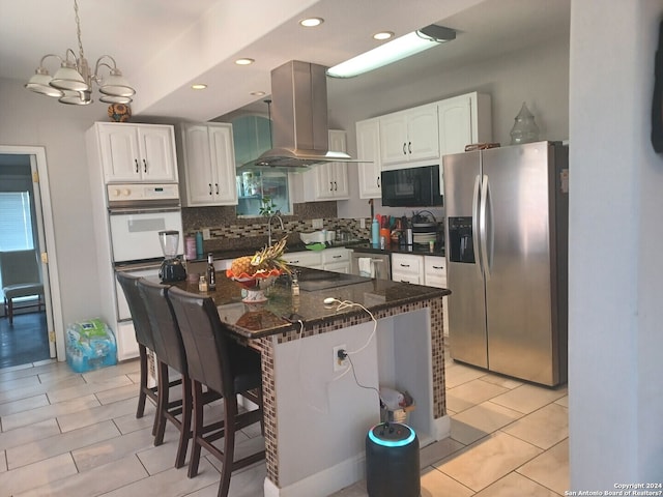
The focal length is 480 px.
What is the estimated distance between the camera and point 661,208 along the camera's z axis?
5.18ft

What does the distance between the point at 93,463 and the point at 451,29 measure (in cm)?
373

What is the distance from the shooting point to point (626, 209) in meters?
1.50

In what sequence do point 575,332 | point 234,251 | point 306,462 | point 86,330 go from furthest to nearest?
point 234,251 → point 86,330 → point 306,462 → point 575,332

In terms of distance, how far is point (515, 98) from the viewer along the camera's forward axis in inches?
168

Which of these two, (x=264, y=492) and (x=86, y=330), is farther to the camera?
(x=86, y=330)

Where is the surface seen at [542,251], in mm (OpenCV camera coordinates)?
(1474, 18, 3328)

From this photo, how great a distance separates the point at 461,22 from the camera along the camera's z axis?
342 centimetres

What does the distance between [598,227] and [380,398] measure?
1578mm

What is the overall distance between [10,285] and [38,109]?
354cm

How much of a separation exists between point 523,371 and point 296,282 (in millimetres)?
1881

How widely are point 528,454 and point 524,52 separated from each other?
328 cm

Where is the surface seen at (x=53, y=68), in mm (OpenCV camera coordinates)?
(-2410, -1558, 4125)

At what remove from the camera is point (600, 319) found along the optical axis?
1.61m

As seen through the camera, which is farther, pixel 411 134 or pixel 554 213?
pixel 411 134

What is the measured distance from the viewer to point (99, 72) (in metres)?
4.34

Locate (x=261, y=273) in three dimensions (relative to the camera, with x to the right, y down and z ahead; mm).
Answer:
(-382, 139, 2602)

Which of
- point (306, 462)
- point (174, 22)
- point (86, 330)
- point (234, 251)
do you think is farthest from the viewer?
point (234, 251)

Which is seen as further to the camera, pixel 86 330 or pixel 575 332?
pixel 86 330

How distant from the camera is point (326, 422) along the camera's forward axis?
234 cm

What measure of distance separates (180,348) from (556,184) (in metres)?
2.66

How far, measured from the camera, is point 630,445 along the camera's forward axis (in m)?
1.57

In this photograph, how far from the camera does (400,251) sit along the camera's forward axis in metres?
4.73
